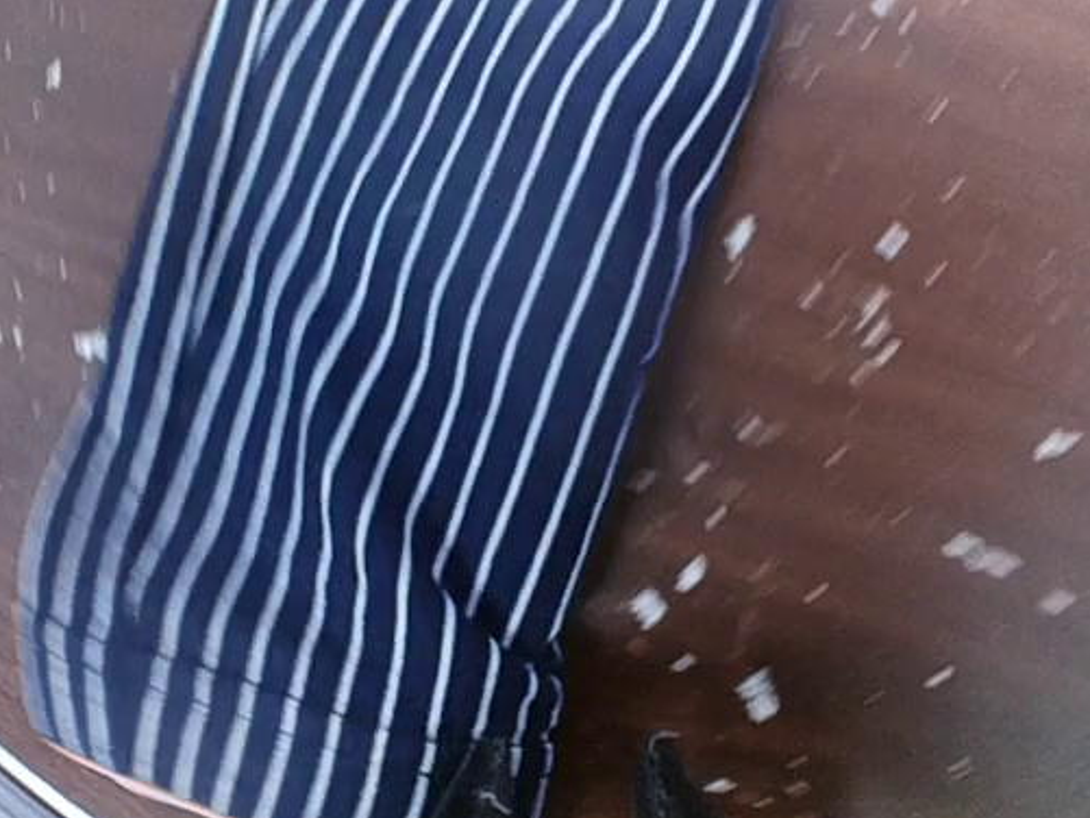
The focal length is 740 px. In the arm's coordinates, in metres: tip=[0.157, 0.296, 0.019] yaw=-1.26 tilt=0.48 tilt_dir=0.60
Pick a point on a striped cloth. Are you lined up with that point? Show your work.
Striped cloth: pixel (460, 109)
Going straight down, the gripper lands at: (586, 729)
Gap right in the image ≈ -0.018 m
Gap up in the image ≈ 0.098 m
Image right, in the arm's axes = (cos(yaw), sin(yaw)) = (cos(-1.26), sin(-1.26)) = (0.306, -0.952)
Image up, in the arm's axes = (-sin(yaw), cos(yaw)) = (0.952, 0.306)
Move = gap right × image right + gap up × image up = -0.018 × (0.306, -0.952) + 0.098 × (0.952, 0.306) = (0.088, 0.047) m
New position = tip + move = (0.157, 0.296) + (0.088, 0.047) = (0.245, 0.343) m
Distance to move = √(0.088² + 0.047²) = 0.100 m
Lined up (within 0.02 m)? 0.100 ≥ 0.02, so no
